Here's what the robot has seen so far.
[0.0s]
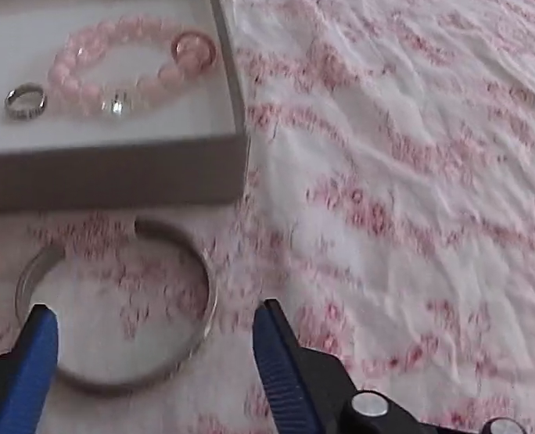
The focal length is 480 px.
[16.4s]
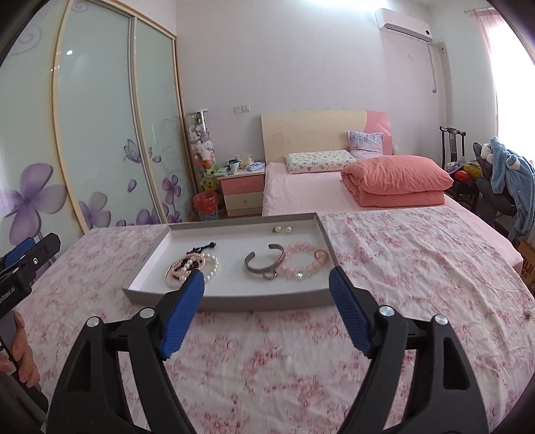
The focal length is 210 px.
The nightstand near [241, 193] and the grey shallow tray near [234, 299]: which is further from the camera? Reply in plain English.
The nightstand is more distant.
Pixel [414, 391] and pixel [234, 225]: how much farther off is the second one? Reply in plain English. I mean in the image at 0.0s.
3.5 cm behind.
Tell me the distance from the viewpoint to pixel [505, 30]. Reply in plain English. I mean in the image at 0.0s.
It's about 32.6 cm away.
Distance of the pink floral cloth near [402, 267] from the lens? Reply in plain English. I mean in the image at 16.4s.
Maybe 27.4 cm.
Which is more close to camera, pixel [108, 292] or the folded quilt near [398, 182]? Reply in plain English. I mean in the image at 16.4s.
Should be pixel [108, 292].
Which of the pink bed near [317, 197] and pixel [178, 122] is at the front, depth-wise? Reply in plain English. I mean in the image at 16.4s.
That's the pink bed near [317, 197].
